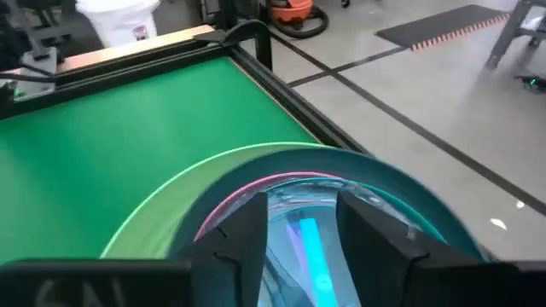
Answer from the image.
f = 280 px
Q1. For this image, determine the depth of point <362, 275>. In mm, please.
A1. 82 mm.

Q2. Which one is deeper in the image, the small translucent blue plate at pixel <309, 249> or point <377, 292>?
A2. The small translucent blue plate at pixel <309, 249>.

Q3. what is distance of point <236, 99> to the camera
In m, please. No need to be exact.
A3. 0.40 m.

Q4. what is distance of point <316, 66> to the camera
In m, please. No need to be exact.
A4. 2.22 m.

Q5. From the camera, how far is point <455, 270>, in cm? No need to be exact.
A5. 5 cm.

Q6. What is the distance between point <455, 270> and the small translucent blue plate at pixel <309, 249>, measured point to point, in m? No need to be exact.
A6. 0.16 m.

